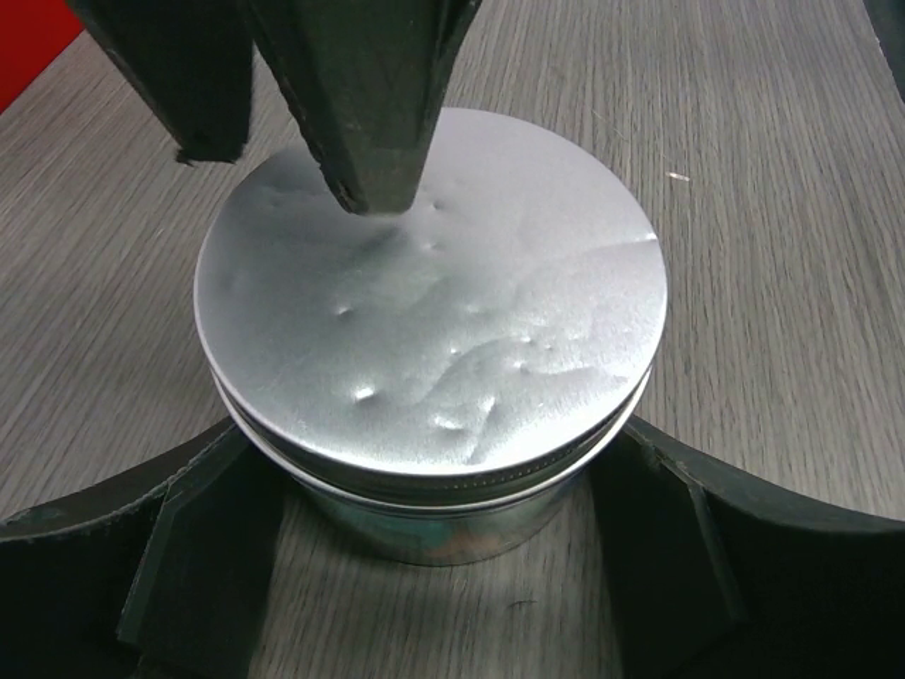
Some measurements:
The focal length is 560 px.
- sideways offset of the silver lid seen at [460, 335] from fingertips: right: 4 millimeters
